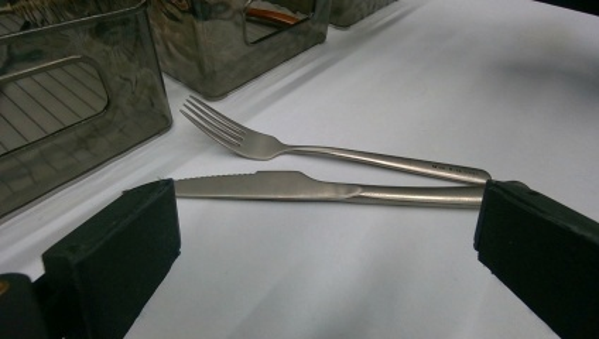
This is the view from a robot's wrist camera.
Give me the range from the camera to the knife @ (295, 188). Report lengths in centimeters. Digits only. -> 17.3
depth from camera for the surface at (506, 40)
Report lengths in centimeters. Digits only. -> 34.2
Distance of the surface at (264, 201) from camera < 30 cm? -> Yes.
